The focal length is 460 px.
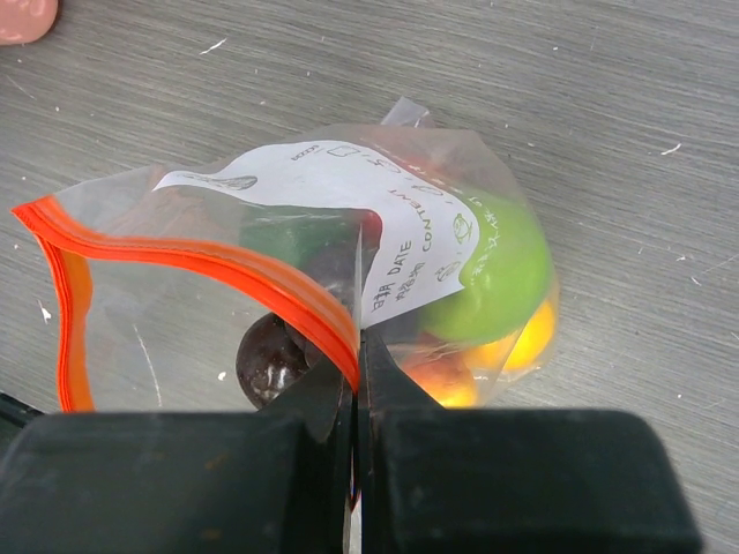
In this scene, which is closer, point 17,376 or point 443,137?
point 443,137

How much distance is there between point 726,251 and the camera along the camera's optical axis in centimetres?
29.5

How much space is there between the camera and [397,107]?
33.0 centimetres

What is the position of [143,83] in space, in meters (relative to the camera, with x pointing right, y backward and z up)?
(-0.182, -0.373, 0.165)

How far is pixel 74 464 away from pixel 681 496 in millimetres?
43

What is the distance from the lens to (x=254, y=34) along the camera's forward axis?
347 millimetres

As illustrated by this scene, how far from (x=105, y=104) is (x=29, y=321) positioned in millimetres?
220

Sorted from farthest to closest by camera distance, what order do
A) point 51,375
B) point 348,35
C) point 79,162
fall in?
1. point 51,375
2. point 79,162
3. point 348,35

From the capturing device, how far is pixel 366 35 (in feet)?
1.079

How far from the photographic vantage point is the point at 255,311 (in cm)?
37.9

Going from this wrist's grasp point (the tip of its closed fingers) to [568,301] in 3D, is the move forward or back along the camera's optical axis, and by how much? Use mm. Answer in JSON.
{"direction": "forward", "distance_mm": 172}

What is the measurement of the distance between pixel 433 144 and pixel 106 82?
28.3 centimetres

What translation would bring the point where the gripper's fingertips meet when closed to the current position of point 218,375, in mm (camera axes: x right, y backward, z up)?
(-123, -243, -63)

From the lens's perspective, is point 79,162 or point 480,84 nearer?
point 480,84

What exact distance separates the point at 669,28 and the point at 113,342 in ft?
1.616

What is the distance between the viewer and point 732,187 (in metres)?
0.290

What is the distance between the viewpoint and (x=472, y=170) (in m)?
0.317

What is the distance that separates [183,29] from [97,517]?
1.363 feet

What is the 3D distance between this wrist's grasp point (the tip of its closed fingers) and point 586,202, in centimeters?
23.5

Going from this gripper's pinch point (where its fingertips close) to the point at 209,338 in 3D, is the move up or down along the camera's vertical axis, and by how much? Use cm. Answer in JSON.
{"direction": "down", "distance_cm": 3.1}

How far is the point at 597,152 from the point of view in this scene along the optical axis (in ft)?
1.000

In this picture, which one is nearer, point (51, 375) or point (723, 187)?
point (723, 187)

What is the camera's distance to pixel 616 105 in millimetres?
299

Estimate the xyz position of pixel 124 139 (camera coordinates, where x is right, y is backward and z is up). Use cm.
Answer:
(-20.4, -38.4, 12.2)

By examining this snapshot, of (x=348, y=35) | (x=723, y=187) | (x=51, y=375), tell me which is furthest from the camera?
(x=51, y=375)

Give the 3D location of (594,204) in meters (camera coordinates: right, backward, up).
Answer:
(0.158, -0.309, 0.053)

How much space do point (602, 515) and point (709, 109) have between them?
353 mm
